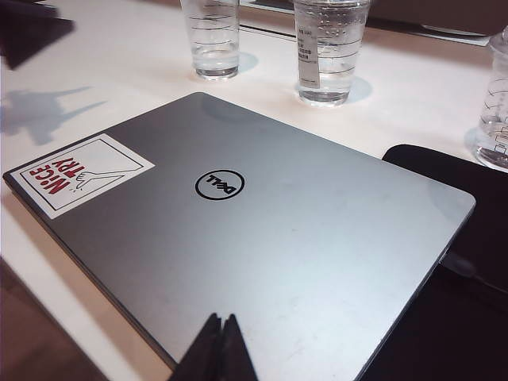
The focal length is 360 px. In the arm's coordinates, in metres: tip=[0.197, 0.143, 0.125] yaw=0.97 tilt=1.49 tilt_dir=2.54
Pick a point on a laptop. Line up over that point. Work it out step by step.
Laptop: at (262, 239)
Spot straight below the gripper: below the picture
Error right in the picture ≈ 0.009 m
Error up in the picture ≈ 0.119 m
Picture right, in the arm's axes = (cos(yaw), sin(yaw)) = (cos(0.97), sin(0.97)) = (0.565, 0.825)
Picture up, in the arm's axes = (-sin(yaw), cos(yaw)) = (-0.825, 0.565)
Move = error right × picture right + error up × picture up = 0.009 × (0.565, 0.825) + 0.119 × (-0.825, 0.565) = (-0.093, 0.075) m
Target = tip + move = (0.197, 0.143) + (-0.093, 0.075) = (0.104, 0.218) m
Distance to move = √((-0.093)² + 0.075²) = 0.119 m
Already lined up (within 0.02 m)? 0.119 ≥ 0.02, so no
